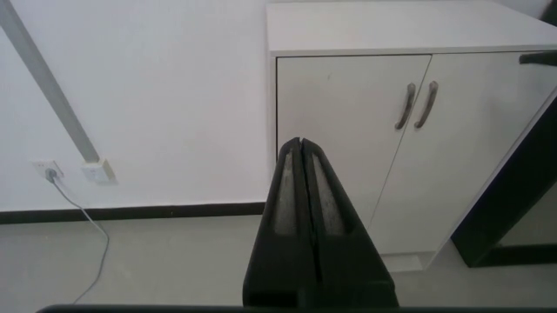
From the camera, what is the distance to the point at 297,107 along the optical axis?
1.389 feet

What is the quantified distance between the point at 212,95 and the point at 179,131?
0.15 m

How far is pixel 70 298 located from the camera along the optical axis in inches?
31.19

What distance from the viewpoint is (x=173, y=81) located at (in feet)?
2.15

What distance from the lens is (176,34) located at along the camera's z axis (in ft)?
1.92

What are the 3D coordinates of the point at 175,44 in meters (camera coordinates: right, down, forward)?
(-0.212, -0.244, 0.600)

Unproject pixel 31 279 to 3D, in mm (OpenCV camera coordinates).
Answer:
(-722, 351, 845)

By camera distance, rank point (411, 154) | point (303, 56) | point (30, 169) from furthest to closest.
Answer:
point (30, 169)
point (411, 154)
point (303, 56)

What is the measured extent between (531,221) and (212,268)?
2.842ft

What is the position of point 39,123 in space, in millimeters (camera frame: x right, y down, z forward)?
(-595, -93, 717)

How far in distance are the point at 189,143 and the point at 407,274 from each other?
74.1 cm

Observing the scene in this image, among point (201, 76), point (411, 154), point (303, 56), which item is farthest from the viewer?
point (201, 76)

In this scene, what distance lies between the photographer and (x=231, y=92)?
0.68 metres

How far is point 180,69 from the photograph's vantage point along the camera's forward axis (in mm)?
637

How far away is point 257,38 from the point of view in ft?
1.96

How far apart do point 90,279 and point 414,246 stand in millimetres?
927

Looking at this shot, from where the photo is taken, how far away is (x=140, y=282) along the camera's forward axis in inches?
32.79

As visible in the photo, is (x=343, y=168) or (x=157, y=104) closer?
(x=343, y=168)

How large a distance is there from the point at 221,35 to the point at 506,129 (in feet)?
1.83

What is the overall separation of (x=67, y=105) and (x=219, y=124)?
14.07 inches

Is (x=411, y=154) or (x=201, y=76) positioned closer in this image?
(x=411, y=154)

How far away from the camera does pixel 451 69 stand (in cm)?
40.3

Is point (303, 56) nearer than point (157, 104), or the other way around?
point (303, 56)
